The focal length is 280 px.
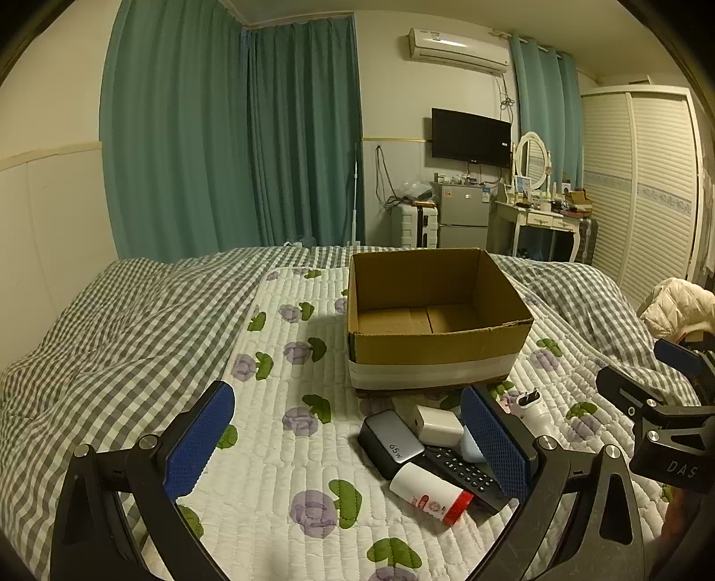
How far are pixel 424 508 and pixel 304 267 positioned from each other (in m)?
0.507

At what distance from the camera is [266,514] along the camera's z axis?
0.597 ft

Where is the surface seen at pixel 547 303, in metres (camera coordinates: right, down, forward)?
(0.372, -0.005, 0.412)

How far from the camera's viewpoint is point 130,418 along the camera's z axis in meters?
0.181

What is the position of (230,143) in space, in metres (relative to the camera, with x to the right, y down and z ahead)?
(-0.813, -1.140, 1.563)

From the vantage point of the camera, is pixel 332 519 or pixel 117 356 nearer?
pixel 332 519

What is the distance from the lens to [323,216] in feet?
7.201

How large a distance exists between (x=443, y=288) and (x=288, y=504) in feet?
1.257

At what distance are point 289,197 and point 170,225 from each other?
124.3cm

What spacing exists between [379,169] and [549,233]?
1660mm

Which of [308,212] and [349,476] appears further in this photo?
[308,212]

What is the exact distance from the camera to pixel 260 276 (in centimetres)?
52.3

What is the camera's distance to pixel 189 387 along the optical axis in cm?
26.7

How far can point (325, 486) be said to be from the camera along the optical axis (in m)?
0.215

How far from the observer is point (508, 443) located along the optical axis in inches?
2.56

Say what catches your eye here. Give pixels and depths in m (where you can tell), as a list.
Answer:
- red cap [458, 508]: 0.168 m
- white tape band [440, 372]

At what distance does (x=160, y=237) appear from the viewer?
1.030 meters

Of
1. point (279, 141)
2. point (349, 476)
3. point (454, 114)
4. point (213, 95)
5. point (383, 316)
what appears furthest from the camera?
point (279, 141)
